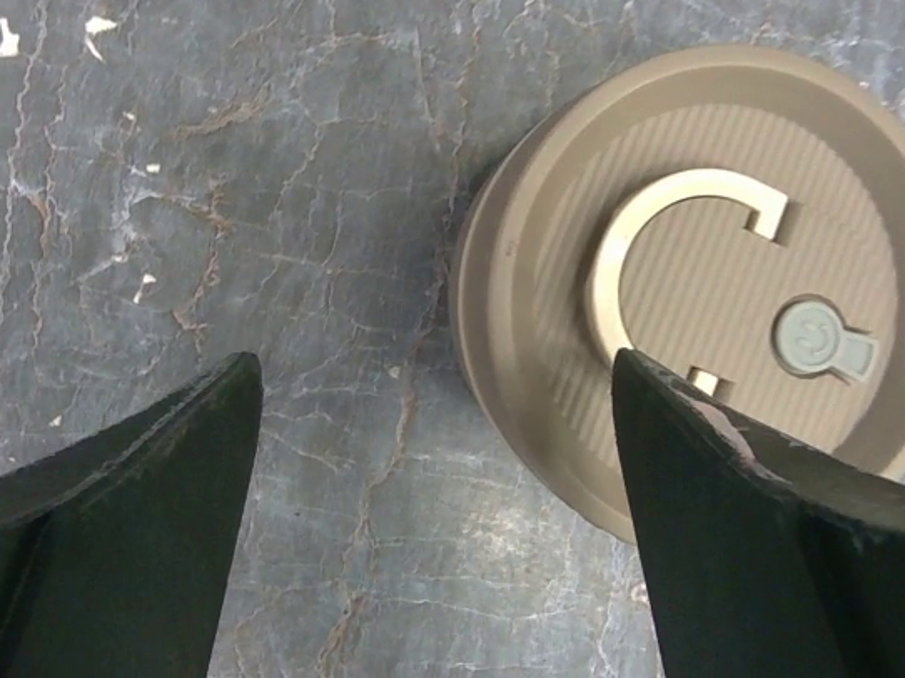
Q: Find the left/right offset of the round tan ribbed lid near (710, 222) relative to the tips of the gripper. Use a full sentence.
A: Laterally, the round tan ribbed lid lies away from the gripper tips by 6.1 centimeters right.
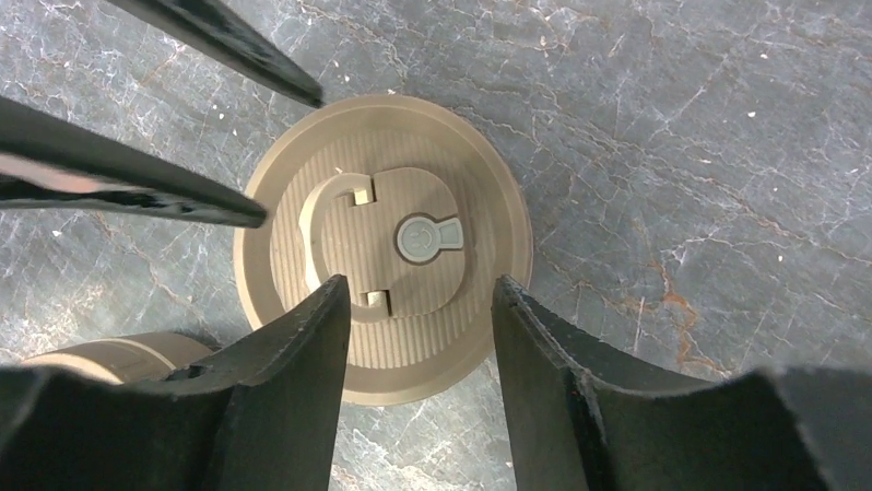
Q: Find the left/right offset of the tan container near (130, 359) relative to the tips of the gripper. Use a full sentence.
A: Laterally, the tan container near (130, 359) lies away from the gripper tips by 12.8 centimeters left.
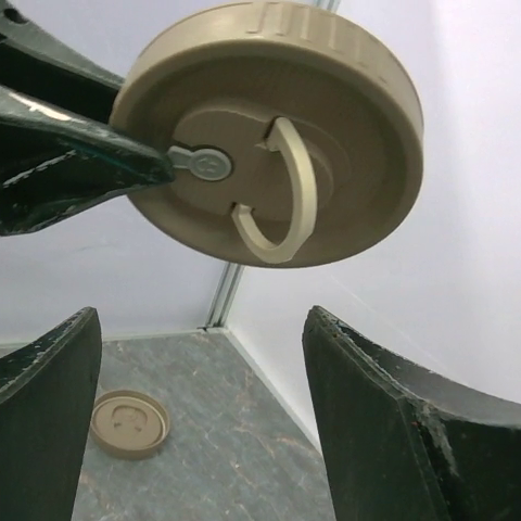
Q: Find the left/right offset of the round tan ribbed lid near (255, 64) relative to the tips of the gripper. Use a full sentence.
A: Laterally, the round tan ribbed lid near (255, 64) lies away from the gripper tips by 1.6 centimeters right.
